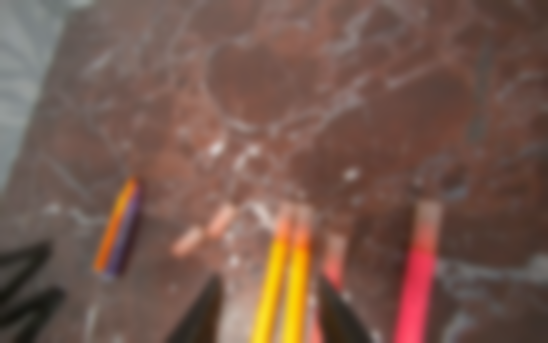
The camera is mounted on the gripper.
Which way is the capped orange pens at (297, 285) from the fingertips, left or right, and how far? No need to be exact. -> Right by 1 inch.
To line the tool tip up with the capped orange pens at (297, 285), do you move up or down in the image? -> Down.
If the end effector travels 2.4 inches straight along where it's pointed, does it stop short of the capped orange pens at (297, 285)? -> Nope.
